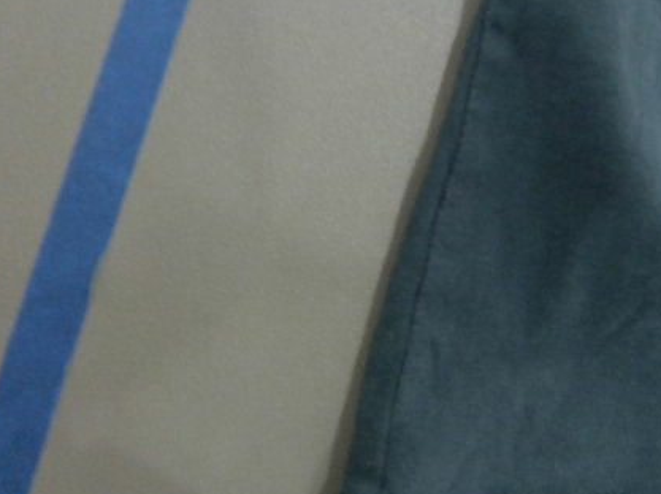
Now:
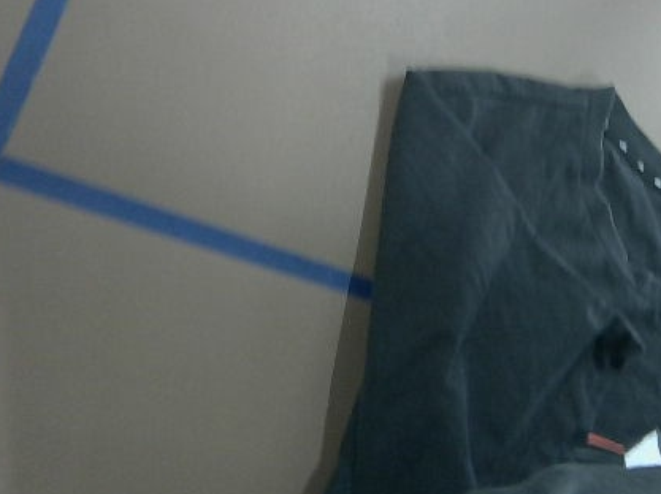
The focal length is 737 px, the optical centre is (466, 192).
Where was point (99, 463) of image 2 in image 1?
out of view
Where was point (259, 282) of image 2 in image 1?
out of view
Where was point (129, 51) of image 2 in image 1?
out of view
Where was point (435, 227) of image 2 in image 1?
out of view
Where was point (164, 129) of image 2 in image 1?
out of view
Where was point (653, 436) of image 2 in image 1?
out of view
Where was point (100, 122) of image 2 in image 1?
out of view
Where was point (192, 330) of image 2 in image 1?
out of view
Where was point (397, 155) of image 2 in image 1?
out of view
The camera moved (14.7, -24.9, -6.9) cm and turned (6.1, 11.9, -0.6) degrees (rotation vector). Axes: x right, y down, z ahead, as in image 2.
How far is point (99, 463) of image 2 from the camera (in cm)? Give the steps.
In image 1: out of view, so can't triangulate
Depth ~ 27.3 cm
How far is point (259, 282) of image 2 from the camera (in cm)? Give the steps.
In image 1: out of view, so can't triangulate
Depth ~ 31.6 cm
